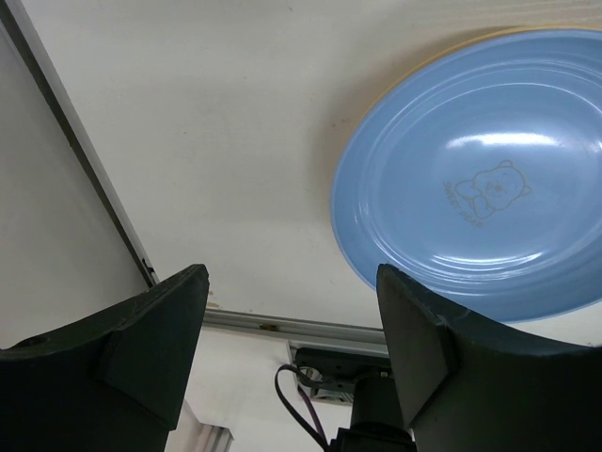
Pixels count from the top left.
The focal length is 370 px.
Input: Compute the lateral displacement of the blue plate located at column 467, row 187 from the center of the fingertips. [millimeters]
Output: From here, 111 mm to the right.
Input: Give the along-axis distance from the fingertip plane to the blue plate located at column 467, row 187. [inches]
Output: About 3.4 in, forward only.
